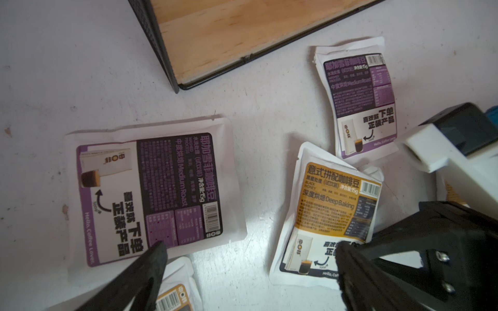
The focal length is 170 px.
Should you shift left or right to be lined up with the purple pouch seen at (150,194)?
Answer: left
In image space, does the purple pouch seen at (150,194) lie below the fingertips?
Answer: no
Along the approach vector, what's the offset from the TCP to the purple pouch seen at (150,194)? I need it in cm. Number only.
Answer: 4
